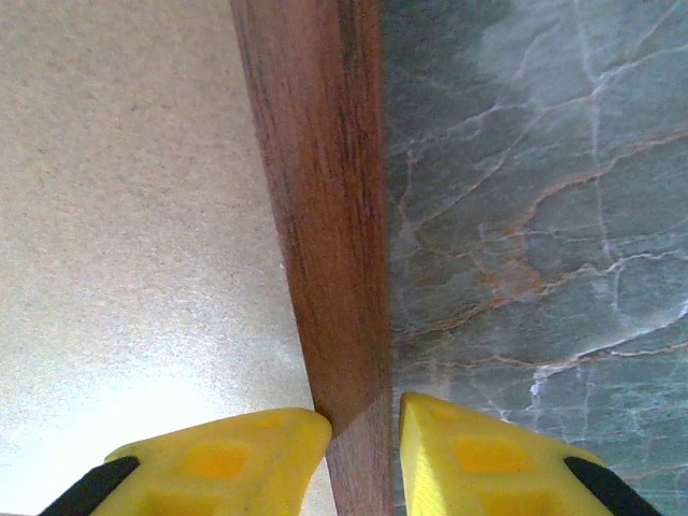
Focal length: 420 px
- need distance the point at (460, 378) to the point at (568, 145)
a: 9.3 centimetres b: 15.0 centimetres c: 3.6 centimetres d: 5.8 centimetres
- d: 5.8 centimetres
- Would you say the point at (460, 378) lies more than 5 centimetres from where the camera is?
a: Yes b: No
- a: Yes
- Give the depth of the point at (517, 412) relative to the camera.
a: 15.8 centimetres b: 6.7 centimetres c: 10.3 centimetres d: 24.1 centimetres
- c: 10.3 centimetres
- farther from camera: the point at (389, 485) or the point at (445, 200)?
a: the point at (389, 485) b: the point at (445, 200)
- a: the point at (389, 485)
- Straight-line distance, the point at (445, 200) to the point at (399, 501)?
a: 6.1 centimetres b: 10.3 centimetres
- b: 10.3 centimetres
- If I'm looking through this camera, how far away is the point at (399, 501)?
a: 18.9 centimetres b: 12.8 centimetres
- b: 12.8 centimetres
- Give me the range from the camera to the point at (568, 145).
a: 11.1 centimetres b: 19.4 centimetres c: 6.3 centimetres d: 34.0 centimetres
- c: 6.3 centimetres
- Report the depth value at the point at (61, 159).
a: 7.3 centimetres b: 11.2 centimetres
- a: 7.3 centimetres
